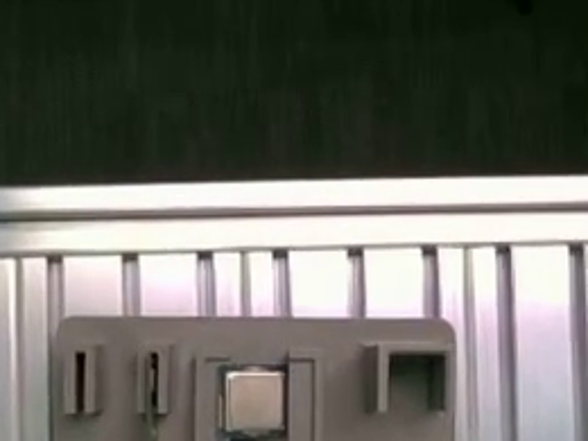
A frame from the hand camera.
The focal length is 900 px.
Q: Point <234, 130> farther than point <91, 283> by? Reply in plain English.
A: Something like 86 cm.
Q: Point <485, 390> or point <21, 59>: which one is farther away from the camera? Reply in plain English.
A: It would be point <21, 59>.
Q: How far does point <426, 152> sit from point <234, 130>? Reply in plain English.
A: About 28 cm.
Q: Compute the depth of point <360, 227> in camera coordinates. Reply in plain English.
A: I'd say 48 cm.
